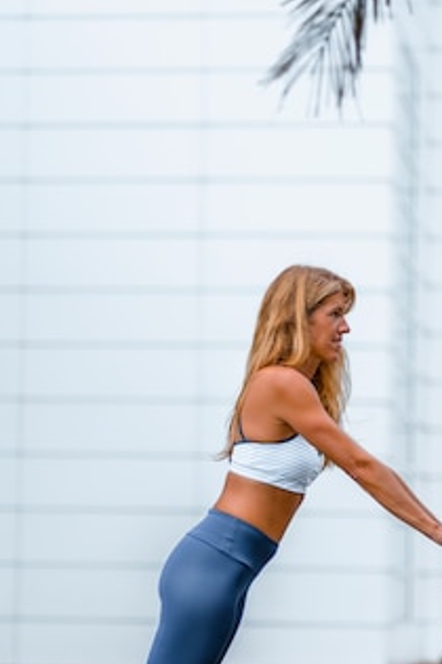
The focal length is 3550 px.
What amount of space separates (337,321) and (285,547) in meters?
22.6

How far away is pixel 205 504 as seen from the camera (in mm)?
33421

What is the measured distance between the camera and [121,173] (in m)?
33.6

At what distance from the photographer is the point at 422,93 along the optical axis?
3567 cm

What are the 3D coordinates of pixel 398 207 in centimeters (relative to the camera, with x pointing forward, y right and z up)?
(3358, 168, 118)

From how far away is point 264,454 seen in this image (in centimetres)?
1045

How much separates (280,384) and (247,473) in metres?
0.28

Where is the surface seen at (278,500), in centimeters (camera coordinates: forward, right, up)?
(1046, 17, -50)

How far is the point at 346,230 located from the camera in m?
33.0

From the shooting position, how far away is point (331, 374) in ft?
35.4

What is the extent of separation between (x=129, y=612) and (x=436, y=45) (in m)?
6.75

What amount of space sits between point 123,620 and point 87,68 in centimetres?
523

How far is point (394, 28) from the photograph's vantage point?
33025mm

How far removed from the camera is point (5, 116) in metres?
33.9

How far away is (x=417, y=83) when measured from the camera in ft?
116

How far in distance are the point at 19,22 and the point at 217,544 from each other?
23.9 meters

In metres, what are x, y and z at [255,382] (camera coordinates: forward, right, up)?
(10.51, 0.10, -0.15)

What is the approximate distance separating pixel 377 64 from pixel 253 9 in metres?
1.34
